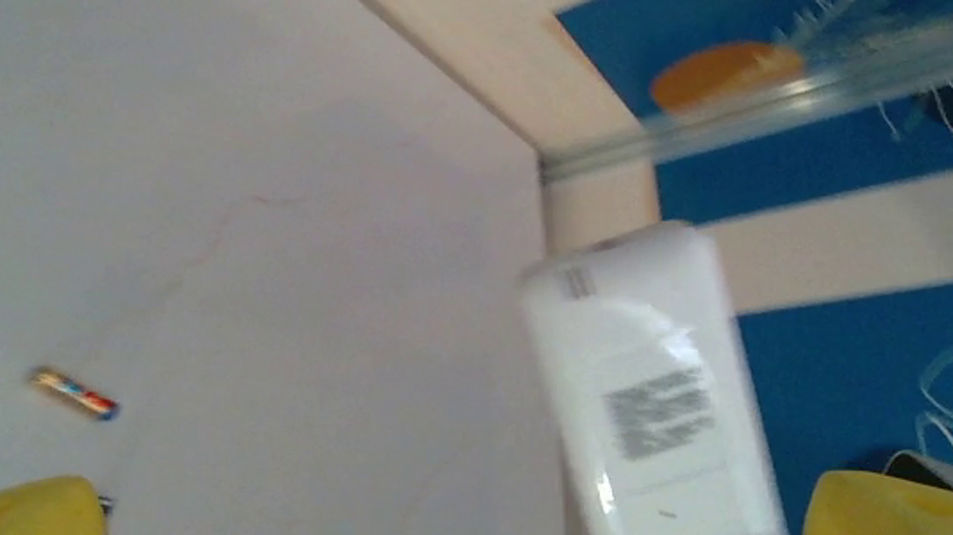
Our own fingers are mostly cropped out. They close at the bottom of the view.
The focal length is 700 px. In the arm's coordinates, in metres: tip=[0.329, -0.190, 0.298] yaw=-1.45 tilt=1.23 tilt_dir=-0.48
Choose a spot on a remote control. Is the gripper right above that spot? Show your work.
Remote control: at (654, 411)
Spot straight below the gripper: left of the image
Offset right in the image: about 0.107 m
Offset up in the image: about 0.032 m
Image right, in the arm's axes = (cos(yaw), sin(yaw)) = (cos(-1.45), sin(-1.45)) = (0.121, -0.993)
Image up, in the arm's axes = (-sin(yaw), cos(yaw)) = (0.993, 0.121)
Move = offset right * image right + offset up * image up = 0.107 * (0.121, -0.993) + 0.032 * (0.993, 0.121) = (0.045, -0.102) m
New position = tip + move = (0.329, -0.190) + (0.045, -0.102) = (0.374, -0.292) m
Distance to move = sqrt(0.045^2 + (-0.102)^2) = 0.111 m
Lined up (within 0.02 m)? 0.111 >= 0.02, so no
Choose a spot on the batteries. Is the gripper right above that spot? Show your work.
Batteries: at (72, 393)
Spot straight below the gripper: left of the image
Offset right in the image: about 0.097 m
Offset up in the image: about 0.074 m
Image right, in the arm's axes = (cos(yaw), sin(yaw)) = (cos(-1.45), sin(-1.45)) = (0.121, -0.993)
Image up, in the arm's axes = (-sin(yaw), cos(yaw)) = (0.993, 0.121)
Move = offset right * image right + offset up * image up = 0.097 * (0.121, -0.993) + 0.074 * (0.993, 0.121) = (0.085, -0.087) m
New position = tip + move = (0.329, -0.190) + (0.085, -0.087) = (0.414, -0.277) m
Distance to move = sqrt(0.085^2 + (-0.087)^2) = 0.122 m
Lined up (within 0.02 m)? 0.122 >= 0.02, so no
